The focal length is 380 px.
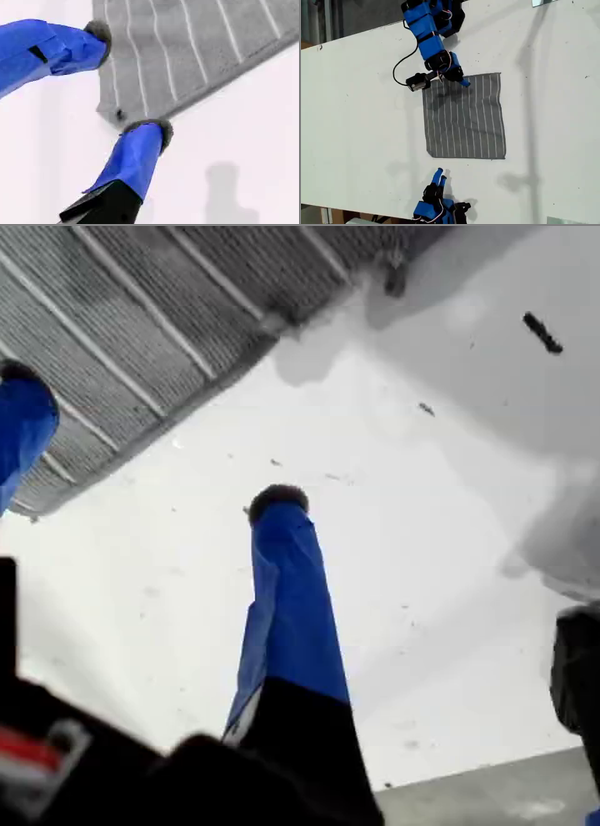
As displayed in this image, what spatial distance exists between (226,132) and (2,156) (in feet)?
0.77

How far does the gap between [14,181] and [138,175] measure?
0.810ft

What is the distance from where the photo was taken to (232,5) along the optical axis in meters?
0.22

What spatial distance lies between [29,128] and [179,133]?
0.17 meters

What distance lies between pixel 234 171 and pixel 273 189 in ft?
0.07

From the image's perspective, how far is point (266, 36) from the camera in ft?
0.65

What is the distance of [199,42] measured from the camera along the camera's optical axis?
231 millimetres

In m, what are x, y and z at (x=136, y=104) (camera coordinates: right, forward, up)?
(-0.009, 0.256, 0.005)

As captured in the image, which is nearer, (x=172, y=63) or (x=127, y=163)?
(x=127, y=163)

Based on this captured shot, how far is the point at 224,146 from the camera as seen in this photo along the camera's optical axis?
0.20 metres

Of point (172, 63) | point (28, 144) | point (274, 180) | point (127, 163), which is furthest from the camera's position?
point (28, 144)

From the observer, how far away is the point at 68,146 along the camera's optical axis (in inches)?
11.51

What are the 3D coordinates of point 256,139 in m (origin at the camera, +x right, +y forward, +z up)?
(0.053, 0.185, -0.014)

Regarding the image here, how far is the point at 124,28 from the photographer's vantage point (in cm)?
29.3

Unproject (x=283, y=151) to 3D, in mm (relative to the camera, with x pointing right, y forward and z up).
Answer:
(62, 174, -19)

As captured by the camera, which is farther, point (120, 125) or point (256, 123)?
point (120, 125)

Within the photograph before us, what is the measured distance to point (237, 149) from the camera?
0.19 metres

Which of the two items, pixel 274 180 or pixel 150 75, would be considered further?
pixel 150 75

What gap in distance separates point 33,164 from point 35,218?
0.144 feet

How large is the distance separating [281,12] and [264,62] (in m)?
0.03

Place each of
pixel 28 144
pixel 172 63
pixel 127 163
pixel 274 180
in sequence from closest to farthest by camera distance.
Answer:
pixel 127 163, pixel 274 180, pixel 172 63, pixel 28 144

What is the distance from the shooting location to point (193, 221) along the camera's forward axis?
201 millimetres

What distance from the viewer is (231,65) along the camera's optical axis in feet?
0.68
